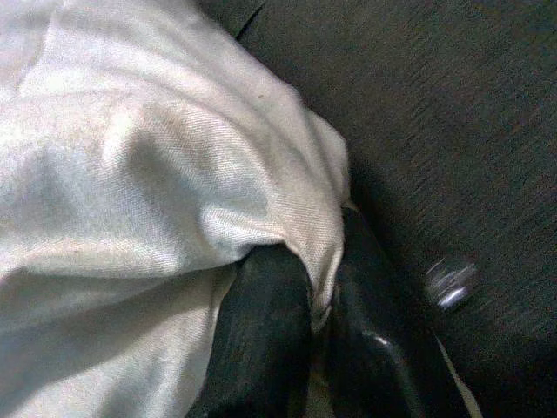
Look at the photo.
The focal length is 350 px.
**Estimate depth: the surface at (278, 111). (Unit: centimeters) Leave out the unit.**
9.3

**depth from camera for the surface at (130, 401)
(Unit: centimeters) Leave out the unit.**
8.3

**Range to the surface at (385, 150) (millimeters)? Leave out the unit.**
162

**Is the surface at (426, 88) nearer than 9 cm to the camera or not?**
Nope.

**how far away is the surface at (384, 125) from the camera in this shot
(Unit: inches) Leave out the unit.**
6.4

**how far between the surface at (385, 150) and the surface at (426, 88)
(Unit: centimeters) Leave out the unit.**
3.3

